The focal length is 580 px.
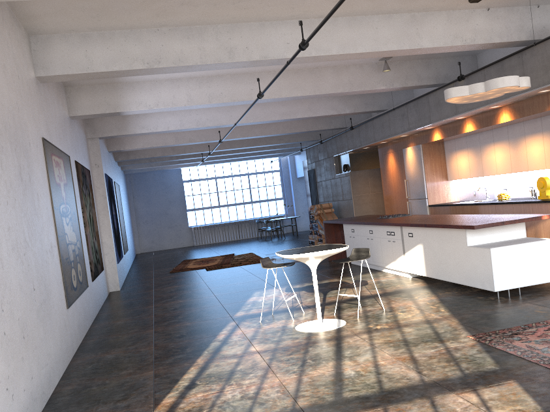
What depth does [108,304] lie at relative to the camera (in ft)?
36.5

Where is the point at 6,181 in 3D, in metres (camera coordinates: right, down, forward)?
(-2.30, -0.21, 4.97)

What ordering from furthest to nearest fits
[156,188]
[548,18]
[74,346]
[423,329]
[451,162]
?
[156,188]
[451,162]
[548,18]
[74,346]
[423,329]

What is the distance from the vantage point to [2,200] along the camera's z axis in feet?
15.7

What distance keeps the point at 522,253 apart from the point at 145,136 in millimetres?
11248

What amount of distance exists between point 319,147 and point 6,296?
15492 mm

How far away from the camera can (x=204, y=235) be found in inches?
1033

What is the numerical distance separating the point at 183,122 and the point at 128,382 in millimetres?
8563

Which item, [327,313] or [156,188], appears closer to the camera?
[327,313]

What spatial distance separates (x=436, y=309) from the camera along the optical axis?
278 inches

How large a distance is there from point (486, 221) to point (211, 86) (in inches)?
216

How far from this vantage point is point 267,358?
19.1ft

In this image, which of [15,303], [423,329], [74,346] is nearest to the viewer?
[15,303]

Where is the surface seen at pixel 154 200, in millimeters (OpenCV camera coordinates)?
(-5387, -241, 25994)

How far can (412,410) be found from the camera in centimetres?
401

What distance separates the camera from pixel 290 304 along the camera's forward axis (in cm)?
864

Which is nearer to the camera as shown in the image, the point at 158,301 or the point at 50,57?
the point at 50,57

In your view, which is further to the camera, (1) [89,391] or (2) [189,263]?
(2) [189,263]

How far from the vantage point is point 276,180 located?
27.3 metres

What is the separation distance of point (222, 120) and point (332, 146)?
5.35 metres

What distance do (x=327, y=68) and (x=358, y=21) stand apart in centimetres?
295

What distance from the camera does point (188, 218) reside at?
2640cm

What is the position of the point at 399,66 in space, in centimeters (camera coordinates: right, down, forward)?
(242, -270, 1133)
